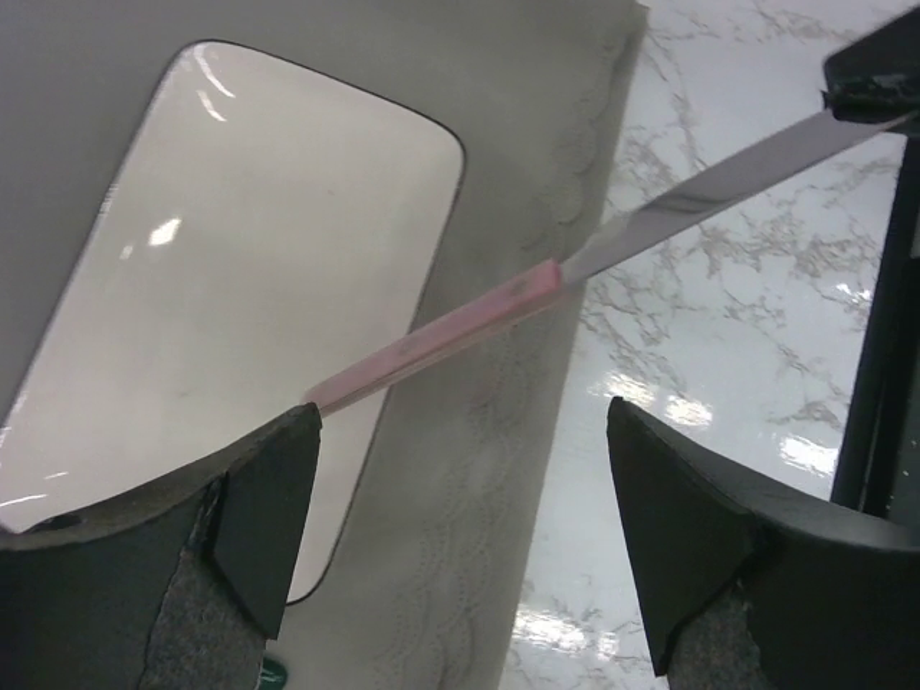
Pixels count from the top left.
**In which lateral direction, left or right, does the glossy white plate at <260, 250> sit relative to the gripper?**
left

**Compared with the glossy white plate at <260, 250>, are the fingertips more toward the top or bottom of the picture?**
bottom

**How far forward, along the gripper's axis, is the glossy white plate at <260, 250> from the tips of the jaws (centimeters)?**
14.0

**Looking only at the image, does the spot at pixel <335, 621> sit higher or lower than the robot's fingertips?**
lower

